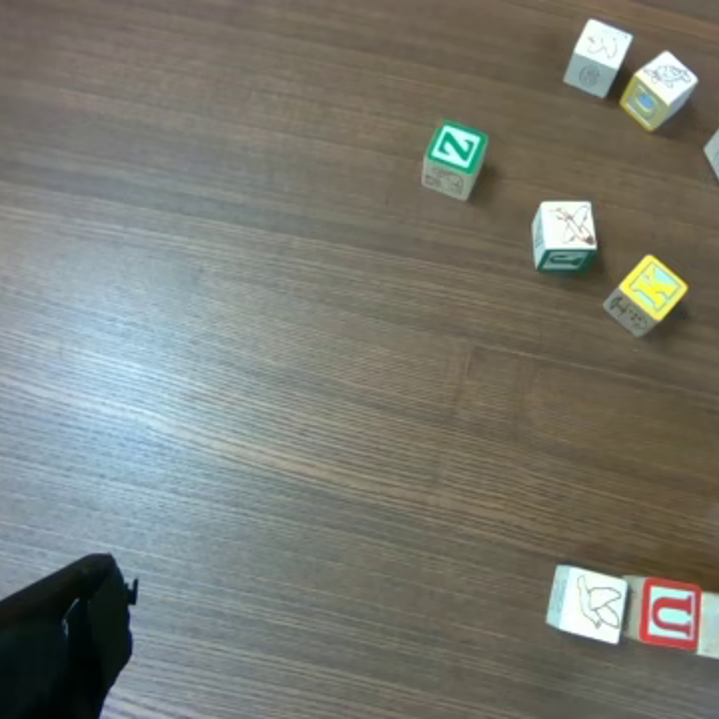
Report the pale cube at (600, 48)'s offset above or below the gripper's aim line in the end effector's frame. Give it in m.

Up by 0.070 m.

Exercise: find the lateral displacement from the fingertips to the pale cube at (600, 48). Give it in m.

Right by 0.098 m.

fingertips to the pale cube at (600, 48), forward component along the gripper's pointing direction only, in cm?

Approximately 38.2 cm.

